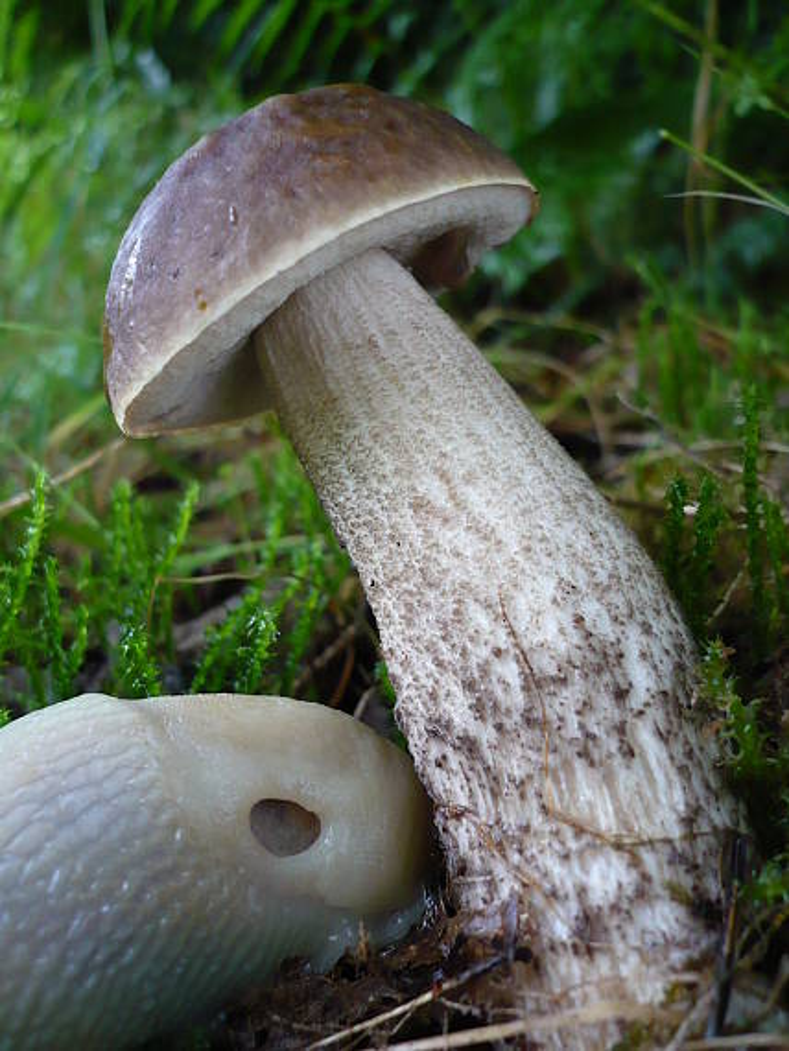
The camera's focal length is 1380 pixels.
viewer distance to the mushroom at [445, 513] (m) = 0.16
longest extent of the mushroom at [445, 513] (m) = 0.11
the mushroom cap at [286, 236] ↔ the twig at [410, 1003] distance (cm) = 8
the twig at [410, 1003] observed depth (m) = 0.14
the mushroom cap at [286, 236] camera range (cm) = 15
